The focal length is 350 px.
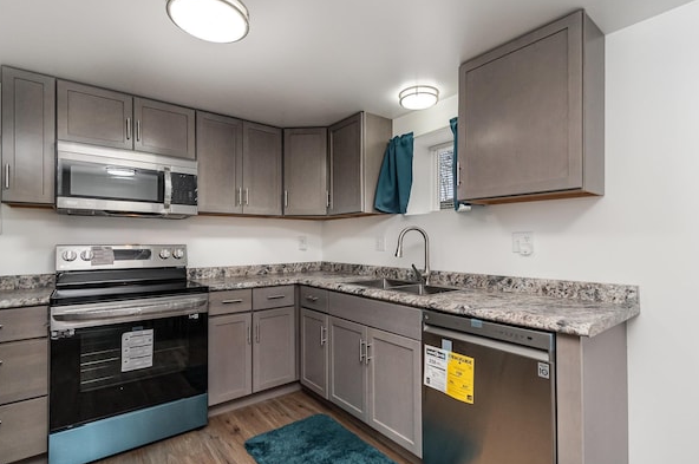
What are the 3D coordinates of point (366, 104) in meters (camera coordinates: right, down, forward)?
(0.13, -0.96, 2.67)

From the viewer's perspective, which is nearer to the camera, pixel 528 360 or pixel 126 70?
pixel 528 360

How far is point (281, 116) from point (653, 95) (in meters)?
2.37

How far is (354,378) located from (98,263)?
6.26ft

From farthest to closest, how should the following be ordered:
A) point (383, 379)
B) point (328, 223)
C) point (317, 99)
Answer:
point (328, 223), point (317, 99), point (383, 379)

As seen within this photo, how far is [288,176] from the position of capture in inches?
124

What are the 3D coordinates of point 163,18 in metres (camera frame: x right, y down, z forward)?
(-0.85, -0.98, 1.65)

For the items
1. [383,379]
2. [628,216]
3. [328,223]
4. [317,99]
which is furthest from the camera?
[328,223]

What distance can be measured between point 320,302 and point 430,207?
1.11 metres

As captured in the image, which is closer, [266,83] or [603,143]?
[603,143]

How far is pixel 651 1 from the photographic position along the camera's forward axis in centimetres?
146

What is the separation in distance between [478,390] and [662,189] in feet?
3.98

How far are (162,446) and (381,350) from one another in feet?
4.76

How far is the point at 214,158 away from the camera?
280cm

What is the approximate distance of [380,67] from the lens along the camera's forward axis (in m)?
2.11

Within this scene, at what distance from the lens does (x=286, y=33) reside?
1763 mm

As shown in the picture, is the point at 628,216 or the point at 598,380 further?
the point at 628,216

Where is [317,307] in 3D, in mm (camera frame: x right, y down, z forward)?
(-241, 568, 2624)

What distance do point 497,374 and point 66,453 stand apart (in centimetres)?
226

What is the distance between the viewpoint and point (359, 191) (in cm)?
277

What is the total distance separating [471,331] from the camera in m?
1.55

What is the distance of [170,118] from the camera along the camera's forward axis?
2.61m

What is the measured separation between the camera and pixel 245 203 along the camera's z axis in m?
2.95
